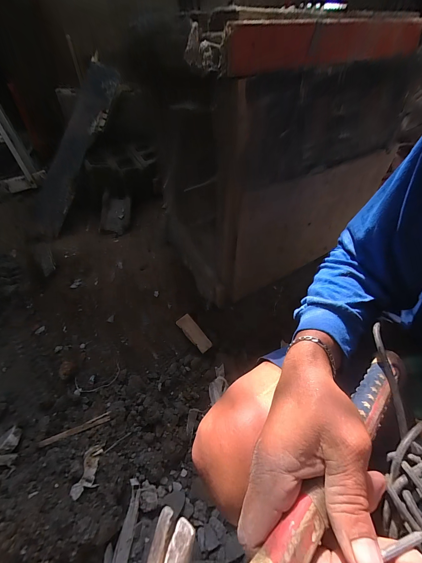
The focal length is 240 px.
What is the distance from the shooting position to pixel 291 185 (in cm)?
49.3

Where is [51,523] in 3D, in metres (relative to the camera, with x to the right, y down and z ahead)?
(-0.268, 0.407, 0.402)

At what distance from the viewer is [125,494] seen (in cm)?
49.0

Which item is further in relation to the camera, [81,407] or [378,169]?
[378,169]

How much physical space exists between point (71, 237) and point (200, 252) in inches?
27.07

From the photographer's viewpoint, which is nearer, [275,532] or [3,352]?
[275,532]

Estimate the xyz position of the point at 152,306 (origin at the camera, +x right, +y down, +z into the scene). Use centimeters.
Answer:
(-17.0, 7.2, 70.0)

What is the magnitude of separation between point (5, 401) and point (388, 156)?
46.70 inches

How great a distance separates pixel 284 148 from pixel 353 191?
31.5 centimetres

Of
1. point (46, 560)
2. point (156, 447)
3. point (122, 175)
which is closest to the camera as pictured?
point (46, 560)

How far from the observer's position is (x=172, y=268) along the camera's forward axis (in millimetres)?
729

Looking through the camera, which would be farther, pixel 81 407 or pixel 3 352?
pixel 3 352

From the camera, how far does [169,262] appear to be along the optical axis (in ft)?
2.437

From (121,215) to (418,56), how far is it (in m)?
1.044

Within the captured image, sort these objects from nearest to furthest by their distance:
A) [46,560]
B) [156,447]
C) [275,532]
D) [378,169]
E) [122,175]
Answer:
1. [275,532]
2. [46,560]
3. [156,447]
4. [378,169]
5. [122,175]

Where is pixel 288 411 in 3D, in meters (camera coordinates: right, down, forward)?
(0.058, 0.098, 0.180)

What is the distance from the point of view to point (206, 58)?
0.321 meters

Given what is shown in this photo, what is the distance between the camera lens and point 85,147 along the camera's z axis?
102.2 cm

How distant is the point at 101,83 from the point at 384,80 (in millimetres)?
1106

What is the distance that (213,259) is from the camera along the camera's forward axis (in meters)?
0.595

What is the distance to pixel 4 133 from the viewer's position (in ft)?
3.822

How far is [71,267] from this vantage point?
31.47 inches

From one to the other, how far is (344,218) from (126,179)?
909 millimetres
